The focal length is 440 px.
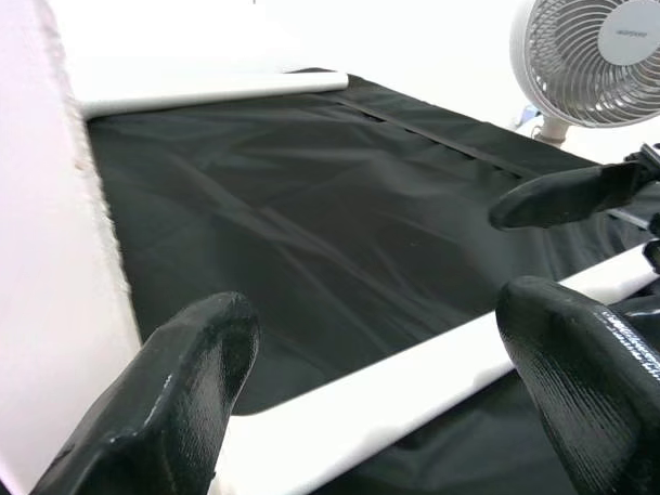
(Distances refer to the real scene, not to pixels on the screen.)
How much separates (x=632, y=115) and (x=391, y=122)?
33.1 centimetres

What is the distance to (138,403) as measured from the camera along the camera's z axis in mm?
62

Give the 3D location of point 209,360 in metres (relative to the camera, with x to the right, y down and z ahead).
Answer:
(-0.020, 0.019, 0.075)

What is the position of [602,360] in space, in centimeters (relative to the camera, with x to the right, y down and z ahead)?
(4.2, 1.7, 6.6)

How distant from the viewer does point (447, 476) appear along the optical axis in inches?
7.93

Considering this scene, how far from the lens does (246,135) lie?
484 mm

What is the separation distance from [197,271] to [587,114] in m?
0.59

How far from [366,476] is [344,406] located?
32 mm

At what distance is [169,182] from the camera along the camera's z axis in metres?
0.40

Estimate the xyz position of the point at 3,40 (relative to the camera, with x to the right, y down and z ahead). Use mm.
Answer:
(-64, -41, 88)

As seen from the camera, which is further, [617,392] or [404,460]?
[404,460]

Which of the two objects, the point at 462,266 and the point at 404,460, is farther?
the point at 462,266

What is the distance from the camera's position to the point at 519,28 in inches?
23.11

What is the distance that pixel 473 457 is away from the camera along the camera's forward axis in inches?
8.22

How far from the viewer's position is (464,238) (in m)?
0.35

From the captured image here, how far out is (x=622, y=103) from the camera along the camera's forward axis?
1.908 feet

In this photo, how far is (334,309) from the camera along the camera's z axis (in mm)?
281

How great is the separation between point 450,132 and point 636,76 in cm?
26.0

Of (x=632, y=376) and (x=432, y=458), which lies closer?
(x=632, y=376)

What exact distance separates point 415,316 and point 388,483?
10.6cm

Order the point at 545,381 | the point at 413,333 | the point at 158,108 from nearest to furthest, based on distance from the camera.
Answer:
the point at 545,381
the point at 413,333
the point at 158,108

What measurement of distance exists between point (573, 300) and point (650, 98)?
2.101 feet

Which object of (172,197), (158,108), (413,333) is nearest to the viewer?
(413,333)
